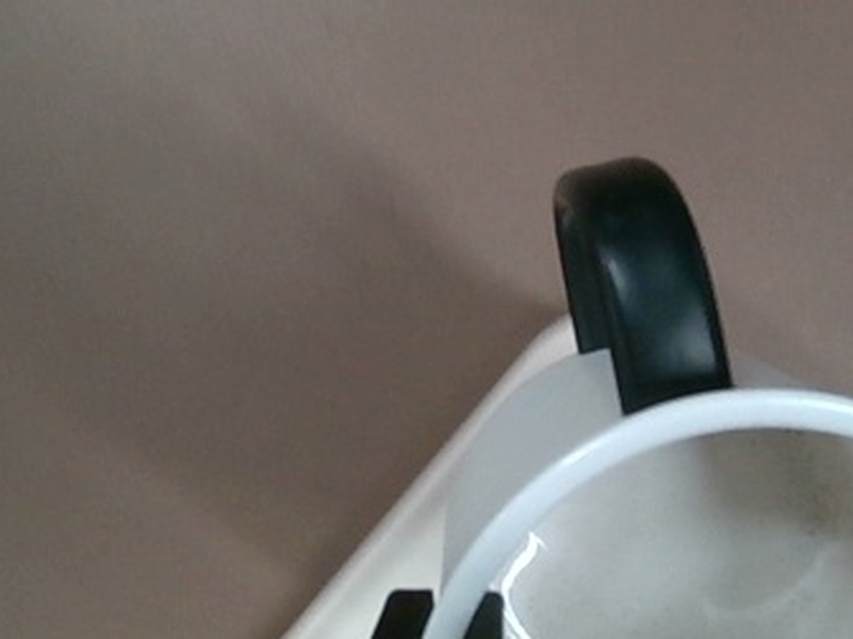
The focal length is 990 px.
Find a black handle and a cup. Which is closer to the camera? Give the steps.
Black handle: at (632, 250), depth ≈ 13.1 cm
Cup: at (729, 548), depth ≈ 20.4 cm
Depths: 13.1 < 20.4
Closer: black handle
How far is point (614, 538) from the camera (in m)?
0.209
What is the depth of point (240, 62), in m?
0.296
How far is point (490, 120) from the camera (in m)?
0.296
